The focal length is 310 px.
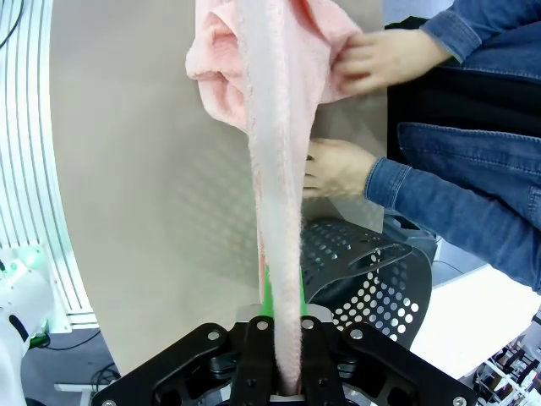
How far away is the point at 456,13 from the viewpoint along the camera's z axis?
326 mm

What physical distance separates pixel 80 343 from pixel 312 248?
1.66 metres

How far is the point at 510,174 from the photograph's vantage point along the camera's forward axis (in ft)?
1.08

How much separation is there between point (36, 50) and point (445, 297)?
1.23 m

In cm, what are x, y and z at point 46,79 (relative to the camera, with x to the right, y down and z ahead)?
(-46.7, -26.8, 46.9)

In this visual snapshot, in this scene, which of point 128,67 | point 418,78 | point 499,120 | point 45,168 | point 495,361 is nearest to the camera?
point 499,120

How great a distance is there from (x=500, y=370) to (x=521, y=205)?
124.61 inches

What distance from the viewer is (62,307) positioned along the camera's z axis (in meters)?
0.59

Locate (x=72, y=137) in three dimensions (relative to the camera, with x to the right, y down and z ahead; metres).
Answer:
(-0.314, -0.113, 0.402)

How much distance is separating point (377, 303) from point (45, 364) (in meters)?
2.07

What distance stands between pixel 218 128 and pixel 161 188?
0.13 metres

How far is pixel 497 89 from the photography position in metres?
0.32

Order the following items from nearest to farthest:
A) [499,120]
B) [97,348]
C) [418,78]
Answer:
[499,120] < [418,78] < [97,348]

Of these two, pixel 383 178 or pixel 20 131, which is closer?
pixel 383 178

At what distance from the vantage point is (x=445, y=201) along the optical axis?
388 mm

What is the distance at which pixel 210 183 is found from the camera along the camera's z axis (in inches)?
19.37

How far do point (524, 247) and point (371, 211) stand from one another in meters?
0.32

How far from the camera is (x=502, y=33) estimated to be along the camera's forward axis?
0.30 meters

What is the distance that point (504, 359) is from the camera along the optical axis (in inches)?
93.23

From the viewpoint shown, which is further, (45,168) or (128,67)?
(45,168)

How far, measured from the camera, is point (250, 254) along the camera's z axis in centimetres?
54.7

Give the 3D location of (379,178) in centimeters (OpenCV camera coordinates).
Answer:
(15.8, -4.6, 42.8)

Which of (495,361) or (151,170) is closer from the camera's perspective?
(151,170)
